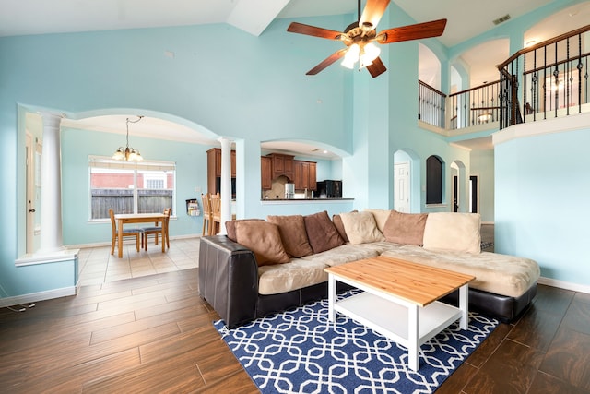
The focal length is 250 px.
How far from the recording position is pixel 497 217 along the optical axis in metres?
3.69

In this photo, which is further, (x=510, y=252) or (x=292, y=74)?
(x=292, y=74)

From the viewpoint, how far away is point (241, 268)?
83.6 inches

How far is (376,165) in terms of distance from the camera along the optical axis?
4957mm

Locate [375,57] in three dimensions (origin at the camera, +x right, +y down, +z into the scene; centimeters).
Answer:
(80, -139, 250)

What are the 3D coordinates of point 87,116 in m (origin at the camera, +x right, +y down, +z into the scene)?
(-2.47, -0.95, 2.99)

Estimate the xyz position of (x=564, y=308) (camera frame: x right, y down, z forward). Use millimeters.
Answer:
(2661, 1101, 2480)

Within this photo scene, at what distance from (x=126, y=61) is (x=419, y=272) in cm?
404

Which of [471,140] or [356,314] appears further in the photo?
[471,140]

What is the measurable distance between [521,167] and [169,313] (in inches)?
182

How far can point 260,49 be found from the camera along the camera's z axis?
13.8 feet

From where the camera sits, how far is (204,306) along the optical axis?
258 centimetres

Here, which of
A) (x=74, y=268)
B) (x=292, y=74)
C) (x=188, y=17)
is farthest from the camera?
(x=292, y=74)

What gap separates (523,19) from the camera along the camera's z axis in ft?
18.3

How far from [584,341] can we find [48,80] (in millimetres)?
5434

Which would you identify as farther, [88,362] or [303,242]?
[303,242]

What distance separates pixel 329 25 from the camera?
489cm

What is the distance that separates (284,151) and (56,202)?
19.6 feet

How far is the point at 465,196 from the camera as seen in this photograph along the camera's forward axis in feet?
23.9

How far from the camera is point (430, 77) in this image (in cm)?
816

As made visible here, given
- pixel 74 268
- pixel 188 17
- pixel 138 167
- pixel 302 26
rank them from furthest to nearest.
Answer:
pixel 138 167, pixel 188 17, pixel 74 268, pixel 302 26

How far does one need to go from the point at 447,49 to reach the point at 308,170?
5.09 m

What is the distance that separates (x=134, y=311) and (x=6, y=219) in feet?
5.32
